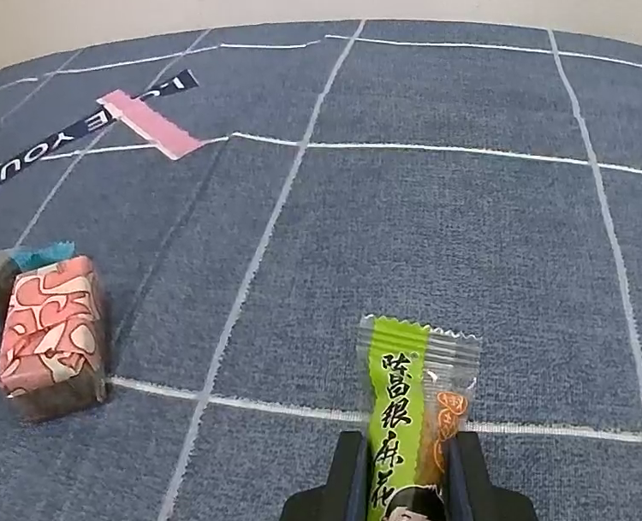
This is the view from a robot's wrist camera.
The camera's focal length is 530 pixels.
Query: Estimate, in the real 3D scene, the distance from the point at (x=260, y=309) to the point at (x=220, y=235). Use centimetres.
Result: 4.2 centimetres.
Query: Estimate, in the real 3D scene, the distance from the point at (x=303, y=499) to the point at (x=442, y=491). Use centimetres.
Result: 3.1 centimetres.
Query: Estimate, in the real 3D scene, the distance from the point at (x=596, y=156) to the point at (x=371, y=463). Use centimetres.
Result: 17.1 centimetres.
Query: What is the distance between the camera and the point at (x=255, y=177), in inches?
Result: 8.6 inches.
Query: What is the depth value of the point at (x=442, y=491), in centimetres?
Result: 10.1 centimetres.
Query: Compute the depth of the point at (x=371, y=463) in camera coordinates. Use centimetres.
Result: 10.8 centimetres.
